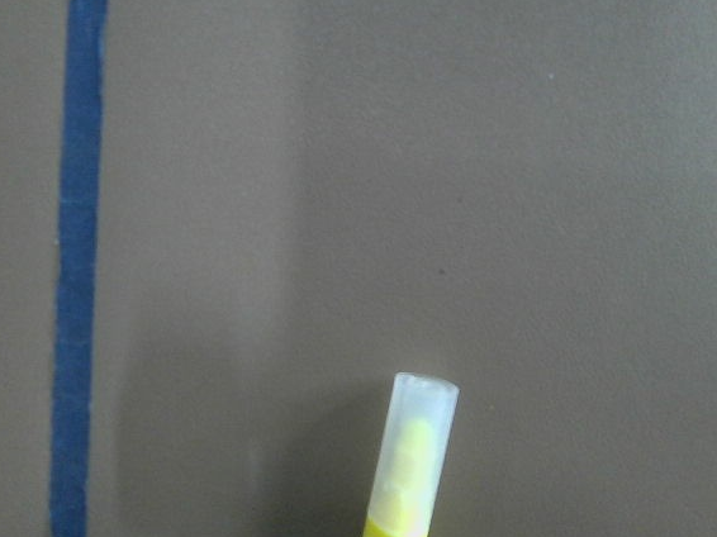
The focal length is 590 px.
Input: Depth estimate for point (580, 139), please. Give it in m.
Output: 0.149 m.
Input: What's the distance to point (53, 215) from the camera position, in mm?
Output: 149 mm.
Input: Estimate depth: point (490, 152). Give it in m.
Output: 0.149 m.
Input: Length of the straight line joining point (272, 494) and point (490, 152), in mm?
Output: 105 mm.
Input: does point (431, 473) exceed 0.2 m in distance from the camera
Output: Nope.
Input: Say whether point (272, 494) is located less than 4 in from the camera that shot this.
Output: Nope.
